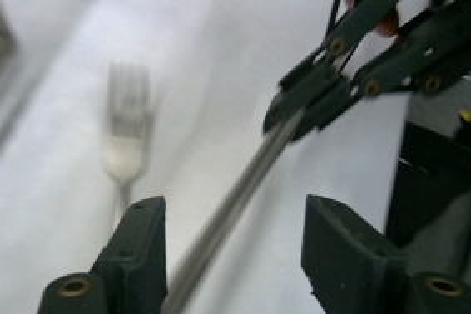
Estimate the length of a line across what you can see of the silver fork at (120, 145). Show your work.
True size ≈ 2.5 cm
Edge pixels: (102, 143), (147, 148)
Apparent size = √((147 − 102)² + (148 − 143)²) = 45 px
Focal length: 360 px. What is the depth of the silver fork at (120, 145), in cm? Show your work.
Distance = focal length × true size / apparent size = 360 × 2.5 / 45 = 20.0 cm
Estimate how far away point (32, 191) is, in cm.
19.1
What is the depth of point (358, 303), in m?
0.072
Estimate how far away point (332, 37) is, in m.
0.139
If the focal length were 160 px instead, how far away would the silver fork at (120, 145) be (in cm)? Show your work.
Distance = focal length × true size / apparent size = 160 × 2.5 / 45 = 8.9 cm
